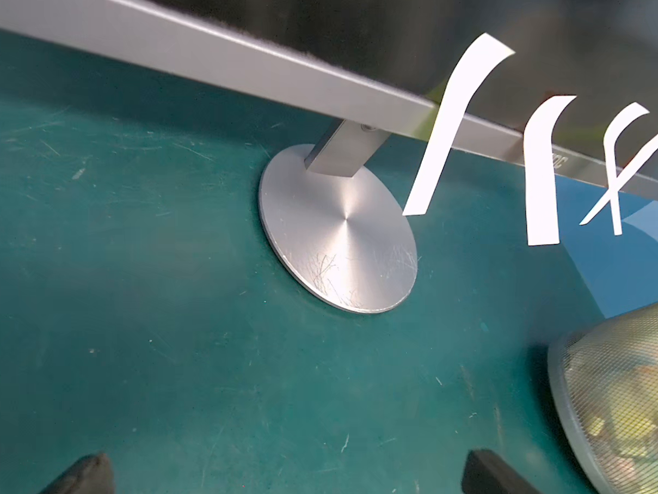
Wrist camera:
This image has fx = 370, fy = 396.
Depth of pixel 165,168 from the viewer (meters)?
About 0.301 m.

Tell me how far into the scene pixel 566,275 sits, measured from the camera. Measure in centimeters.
About 60.3 cm.

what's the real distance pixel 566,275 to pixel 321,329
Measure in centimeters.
About 46.6 cm.

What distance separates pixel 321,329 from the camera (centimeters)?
About 31.7 cm.

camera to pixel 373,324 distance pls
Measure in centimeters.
About 35.2 cm.

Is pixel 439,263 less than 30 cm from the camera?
Nope.

